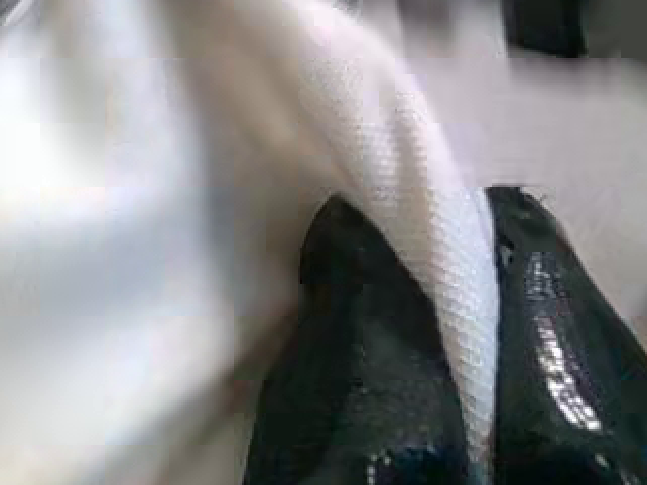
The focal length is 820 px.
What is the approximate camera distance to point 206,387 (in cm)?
8.1

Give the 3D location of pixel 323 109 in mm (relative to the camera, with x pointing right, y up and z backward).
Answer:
(0, 13, -77)

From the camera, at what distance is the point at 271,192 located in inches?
3.31

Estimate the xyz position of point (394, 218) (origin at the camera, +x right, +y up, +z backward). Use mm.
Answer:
(6, 2, -70)

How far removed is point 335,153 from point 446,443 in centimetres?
2.8

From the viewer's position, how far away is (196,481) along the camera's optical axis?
7.9cm

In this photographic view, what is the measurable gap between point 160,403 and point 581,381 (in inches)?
1.55

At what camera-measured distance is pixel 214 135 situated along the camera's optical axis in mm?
88

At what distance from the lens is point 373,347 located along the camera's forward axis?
0.064 meters

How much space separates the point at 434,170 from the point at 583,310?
0.67 inches

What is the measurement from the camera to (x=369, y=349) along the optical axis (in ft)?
0.210

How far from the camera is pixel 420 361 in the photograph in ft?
0.211

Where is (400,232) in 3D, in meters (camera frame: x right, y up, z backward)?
(0.007, 0.001, -0.070)

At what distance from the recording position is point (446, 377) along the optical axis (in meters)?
0.065

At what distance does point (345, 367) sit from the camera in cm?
6.3
